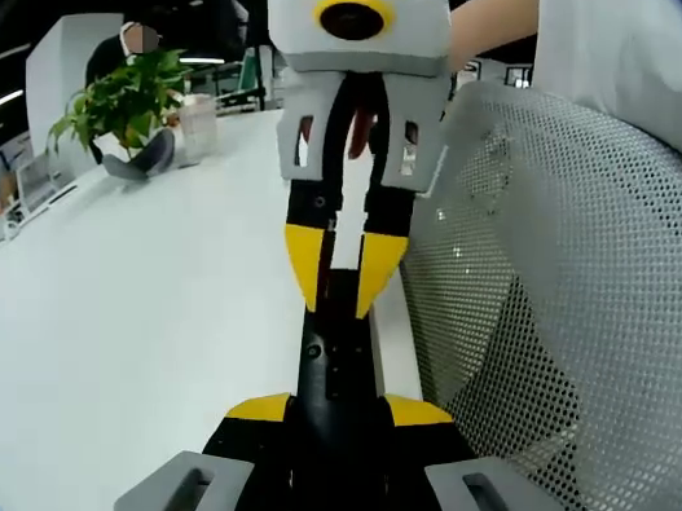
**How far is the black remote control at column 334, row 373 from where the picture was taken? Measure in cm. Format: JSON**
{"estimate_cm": 12.6}

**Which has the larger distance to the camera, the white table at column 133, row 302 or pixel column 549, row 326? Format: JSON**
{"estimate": "white table at column 133, row 302"}

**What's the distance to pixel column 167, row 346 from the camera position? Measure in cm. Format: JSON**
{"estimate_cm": 14.9}

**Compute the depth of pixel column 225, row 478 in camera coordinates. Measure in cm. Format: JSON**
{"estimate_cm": 4.8}

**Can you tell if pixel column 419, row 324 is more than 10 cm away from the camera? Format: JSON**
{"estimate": true}

